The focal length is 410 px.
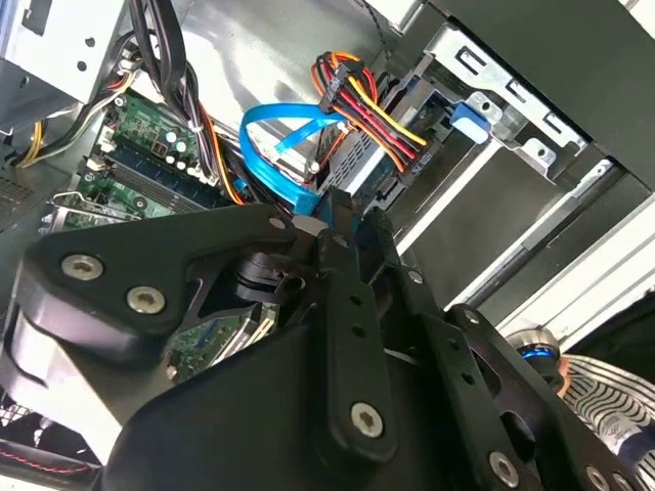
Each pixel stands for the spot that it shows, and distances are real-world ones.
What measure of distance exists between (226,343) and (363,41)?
0.860 ft

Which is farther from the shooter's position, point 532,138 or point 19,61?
point 532,138

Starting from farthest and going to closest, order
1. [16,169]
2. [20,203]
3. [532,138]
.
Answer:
[16,169] → [20,203] → [532,138]

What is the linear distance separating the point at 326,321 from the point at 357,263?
35 mm

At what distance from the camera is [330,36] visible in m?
0.295

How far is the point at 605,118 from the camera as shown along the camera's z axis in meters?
0.158

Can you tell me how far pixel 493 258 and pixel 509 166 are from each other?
8.0 centimetres

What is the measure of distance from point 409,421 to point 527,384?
3.9cm

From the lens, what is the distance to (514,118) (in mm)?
176

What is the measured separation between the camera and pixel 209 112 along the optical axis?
1.057 ft

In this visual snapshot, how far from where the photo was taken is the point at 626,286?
1.415 ft

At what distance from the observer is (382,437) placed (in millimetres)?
61

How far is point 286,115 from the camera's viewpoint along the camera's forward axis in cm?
19.9

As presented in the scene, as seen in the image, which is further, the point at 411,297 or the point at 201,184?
the point at 201,184

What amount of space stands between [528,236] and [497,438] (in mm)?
145

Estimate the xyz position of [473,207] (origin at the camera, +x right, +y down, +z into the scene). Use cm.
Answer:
(9.8, -2.4, 27.0)

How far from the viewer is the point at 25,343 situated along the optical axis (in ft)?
0.220

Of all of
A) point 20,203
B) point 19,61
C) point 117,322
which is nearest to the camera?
point 117,322

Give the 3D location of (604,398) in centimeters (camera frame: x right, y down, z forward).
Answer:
(48.6, 27.0, 69.9)

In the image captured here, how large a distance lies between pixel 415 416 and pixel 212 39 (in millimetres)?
300

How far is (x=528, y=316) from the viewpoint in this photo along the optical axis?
45.1 centimetres

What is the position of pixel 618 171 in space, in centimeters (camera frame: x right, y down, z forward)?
(12.7, -3.1, 17.3)

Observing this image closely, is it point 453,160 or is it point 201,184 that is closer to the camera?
point 453,160
